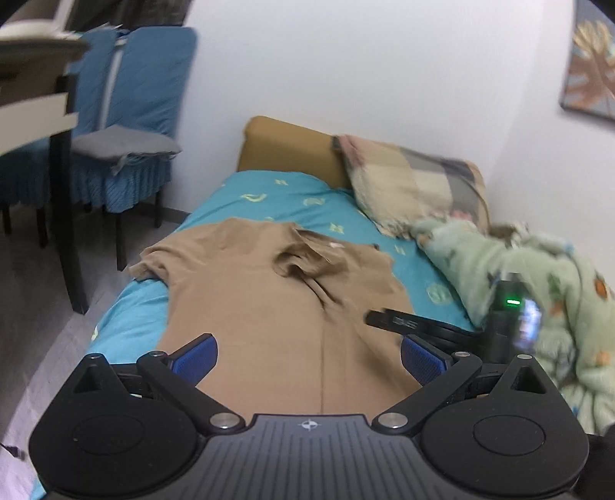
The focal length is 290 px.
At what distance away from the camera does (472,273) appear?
580mm

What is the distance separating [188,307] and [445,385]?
0.326 m

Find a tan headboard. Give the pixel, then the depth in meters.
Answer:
(291, 148), 0.973 meters

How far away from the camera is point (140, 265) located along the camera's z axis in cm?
37.8

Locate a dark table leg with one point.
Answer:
(65, 192)

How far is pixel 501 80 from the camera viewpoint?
90.6 cm

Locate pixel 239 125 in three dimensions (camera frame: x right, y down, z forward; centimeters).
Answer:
(-28.9, -57.7, 104.4)

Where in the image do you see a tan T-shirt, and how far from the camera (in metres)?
(277, 307), 0.400 metres

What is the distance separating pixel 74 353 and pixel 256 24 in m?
1.311

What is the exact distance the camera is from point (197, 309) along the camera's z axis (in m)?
0.340

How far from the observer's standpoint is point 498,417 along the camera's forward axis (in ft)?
0.172

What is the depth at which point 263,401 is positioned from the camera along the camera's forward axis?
268 mm

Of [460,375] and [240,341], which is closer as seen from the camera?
[460,375]

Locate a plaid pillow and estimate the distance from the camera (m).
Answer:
(415, 184), 0.919 m

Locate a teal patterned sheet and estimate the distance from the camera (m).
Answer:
(268,196), 0.748 m

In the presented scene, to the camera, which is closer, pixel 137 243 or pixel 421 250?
pixel 421 250

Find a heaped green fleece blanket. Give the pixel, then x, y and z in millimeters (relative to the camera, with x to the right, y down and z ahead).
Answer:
(537,266), at (480, -2, 466)

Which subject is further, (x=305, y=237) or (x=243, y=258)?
(x=305, y=237)

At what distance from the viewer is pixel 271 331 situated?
1.174ft

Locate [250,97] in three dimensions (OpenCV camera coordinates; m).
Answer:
(-0.238, -0.676, 0.987)

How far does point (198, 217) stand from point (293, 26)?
2.954ft

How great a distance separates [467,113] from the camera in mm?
1012

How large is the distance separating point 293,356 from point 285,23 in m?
1.178
